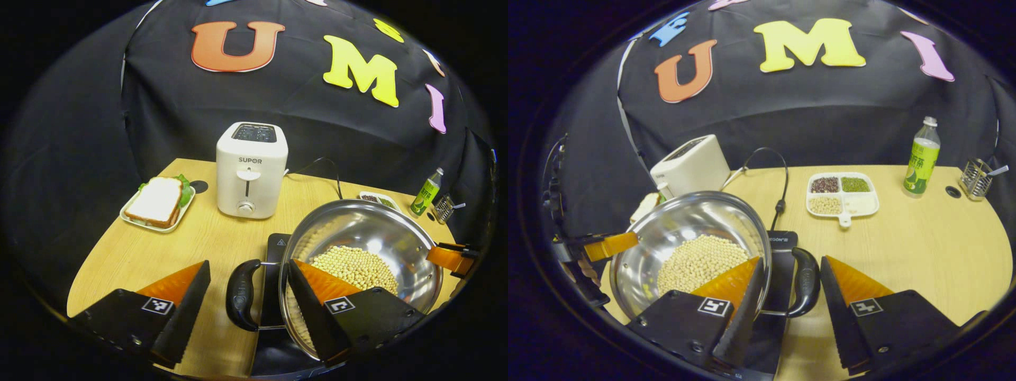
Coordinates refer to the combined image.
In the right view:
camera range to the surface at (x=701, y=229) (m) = 0.253
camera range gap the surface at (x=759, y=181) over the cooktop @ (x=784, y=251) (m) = 0.293
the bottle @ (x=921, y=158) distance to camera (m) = 0.232
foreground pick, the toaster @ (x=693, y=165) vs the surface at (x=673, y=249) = surface at (x=673, y=249)
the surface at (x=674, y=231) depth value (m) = 0.258
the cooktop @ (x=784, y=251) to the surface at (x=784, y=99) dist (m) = 0.537
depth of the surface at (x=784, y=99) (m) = 0.507
